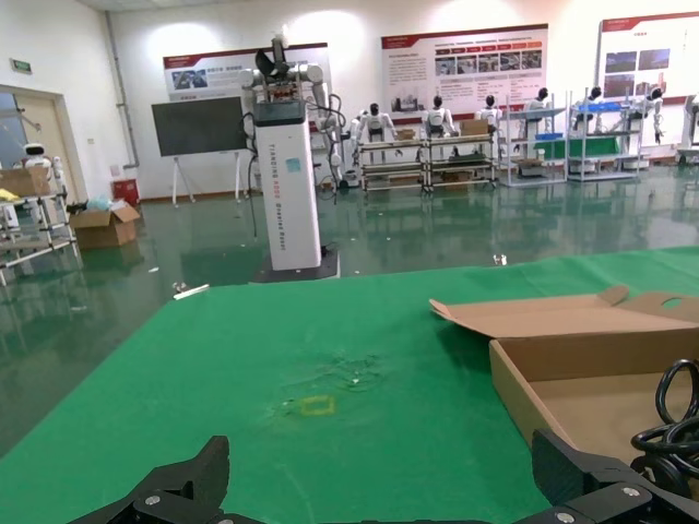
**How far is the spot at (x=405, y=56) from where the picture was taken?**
That's 622 cm.

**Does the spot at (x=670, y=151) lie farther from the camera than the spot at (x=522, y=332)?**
yes

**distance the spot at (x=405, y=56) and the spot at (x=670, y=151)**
Close to 406 cm.

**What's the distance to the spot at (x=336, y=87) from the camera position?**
Its depth is about 633 cm.

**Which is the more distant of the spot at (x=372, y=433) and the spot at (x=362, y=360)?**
The spot at (x=362, y=360) is the more distant one.

